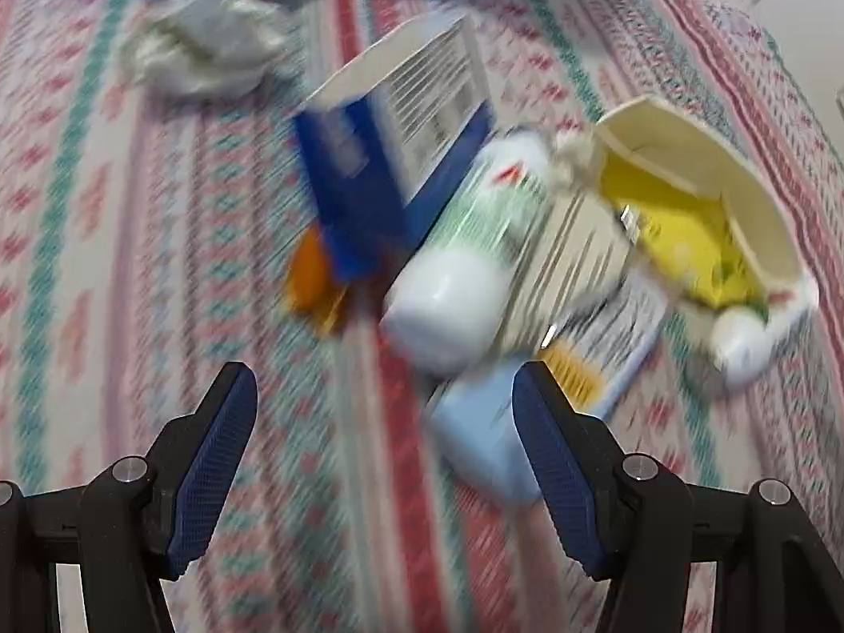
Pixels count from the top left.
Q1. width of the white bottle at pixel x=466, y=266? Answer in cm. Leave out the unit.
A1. 3.1

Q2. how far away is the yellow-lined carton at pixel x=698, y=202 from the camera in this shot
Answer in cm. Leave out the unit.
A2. 21.7

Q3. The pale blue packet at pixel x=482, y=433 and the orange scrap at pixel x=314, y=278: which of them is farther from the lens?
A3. orange scrap

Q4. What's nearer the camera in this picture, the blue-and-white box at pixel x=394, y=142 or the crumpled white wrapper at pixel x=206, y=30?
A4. blue-and-white box

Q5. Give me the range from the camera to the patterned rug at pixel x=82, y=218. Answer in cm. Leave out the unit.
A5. 20.7

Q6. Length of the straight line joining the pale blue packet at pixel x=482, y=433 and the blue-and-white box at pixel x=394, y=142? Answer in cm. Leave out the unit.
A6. 10.1

